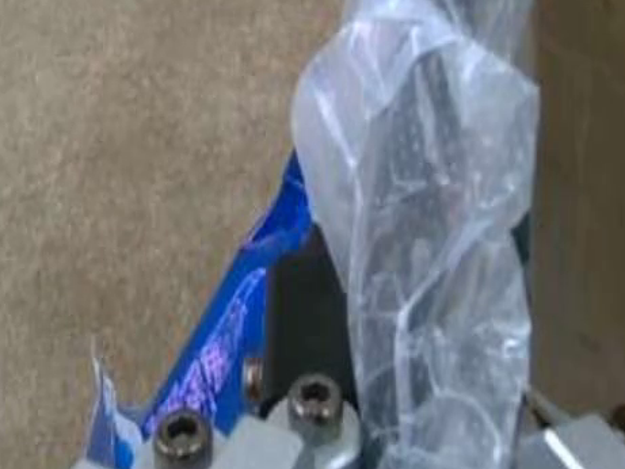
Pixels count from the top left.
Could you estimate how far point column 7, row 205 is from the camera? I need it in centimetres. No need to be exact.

roughly 46 cm

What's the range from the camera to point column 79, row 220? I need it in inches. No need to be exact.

roughly 18 in

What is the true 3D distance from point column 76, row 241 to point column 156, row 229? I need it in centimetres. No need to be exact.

roughly 6 cm

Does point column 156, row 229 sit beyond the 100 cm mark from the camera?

no

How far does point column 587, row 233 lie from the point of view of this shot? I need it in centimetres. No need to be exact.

roughly 12 cm

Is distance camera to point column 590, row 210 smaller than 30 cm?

yes

